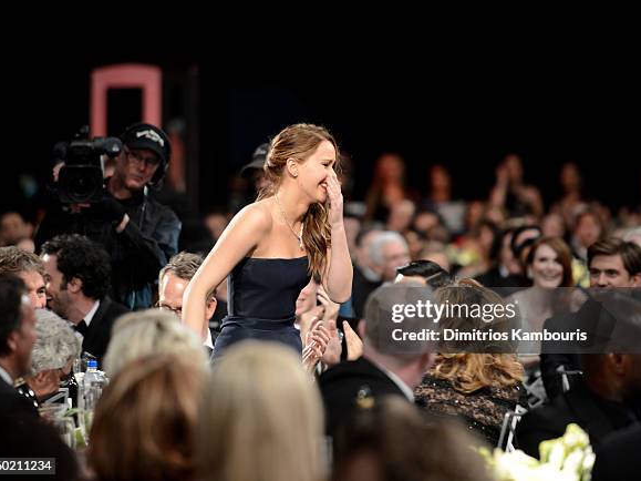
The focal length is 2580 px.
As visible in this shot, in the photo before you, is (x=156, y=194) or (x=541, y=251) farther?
(x=156, y=194)

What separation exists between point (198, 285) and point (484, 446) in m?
1.74

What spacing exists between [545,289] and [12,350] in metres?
6.42

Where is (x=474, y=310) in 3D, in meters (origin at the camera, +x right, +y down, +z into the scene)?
(0.54, 0.25, 9.13)

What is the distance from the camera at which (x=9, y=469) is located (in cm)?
646

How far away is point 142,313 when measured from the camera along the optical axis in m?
6.83

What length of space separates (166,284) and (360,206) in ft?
46.0

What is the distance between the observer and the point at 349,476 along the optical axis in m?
5.20

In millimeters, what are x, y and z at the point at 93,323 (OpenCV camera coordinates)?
(-1018, 370, 11561)

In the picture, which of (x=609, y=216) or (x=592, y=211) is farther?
(x=609, y=216)

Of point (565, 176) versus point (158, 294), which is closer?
point (158, 294)

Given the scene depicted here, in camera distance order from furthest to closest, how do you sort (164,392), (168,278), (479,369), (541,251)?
1. (541,251)
2. (168,278)
3. (479,369)
4. (164,392)

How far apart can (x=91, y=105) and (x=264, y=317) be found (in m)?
15.2

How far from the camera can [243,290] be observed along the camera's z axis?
9.07 m

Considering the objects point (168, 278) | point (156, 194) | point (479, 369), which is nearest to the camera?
point (479, 369)

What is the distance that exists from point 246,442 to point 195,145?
19488 mm

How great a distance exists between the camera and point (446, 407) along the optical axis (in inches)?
344

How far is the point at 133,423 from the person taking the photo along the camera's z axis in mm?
5636

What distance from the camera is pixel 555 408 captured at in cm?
827

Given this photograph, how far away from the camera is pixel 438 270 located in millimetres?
11422

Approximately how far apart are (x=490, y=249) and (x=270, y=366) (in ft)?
39.6

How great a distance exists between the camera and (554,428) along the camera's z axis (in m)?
8.17

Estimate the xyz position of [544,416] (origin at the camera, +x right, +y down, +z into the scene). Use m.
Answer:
(0.72, 0.57, 8.31)
